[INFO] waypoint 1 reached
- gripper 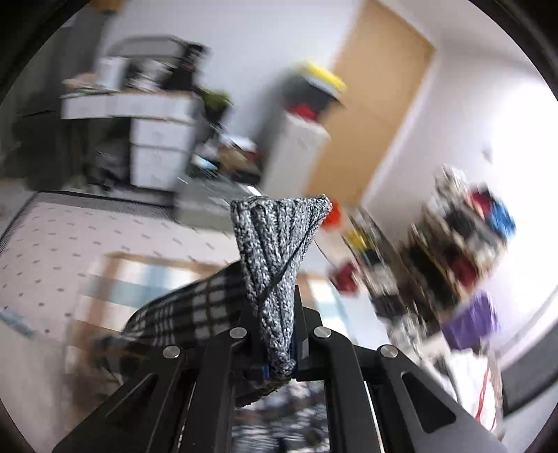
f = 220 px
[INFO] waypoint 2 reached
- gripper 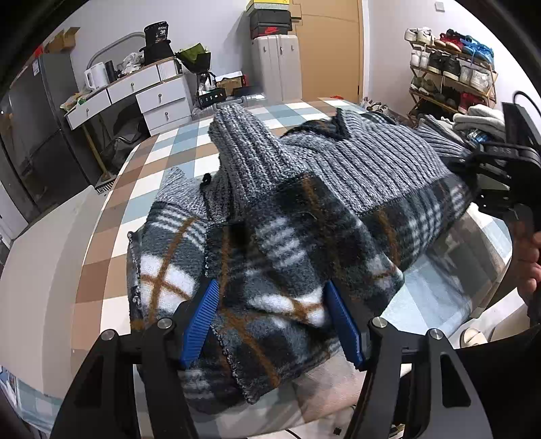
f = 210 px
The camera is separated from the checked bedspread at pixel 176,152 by fifteen inches.
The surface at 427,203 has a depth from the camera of five inches.
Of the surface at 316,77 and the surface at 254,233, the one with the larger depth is the surface at 316,77.
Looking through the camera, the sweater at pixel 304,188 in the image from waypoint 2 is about four inches away.
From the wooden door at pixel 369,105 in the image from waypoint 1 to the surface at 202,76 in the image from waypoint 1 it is fifty-five inches.
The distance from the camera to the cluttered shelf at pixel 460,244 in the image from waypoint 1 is thirty-six inches.
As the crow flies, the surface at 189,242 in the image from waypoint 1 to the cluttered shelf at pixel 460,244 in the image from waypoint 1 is sixty-one inches.
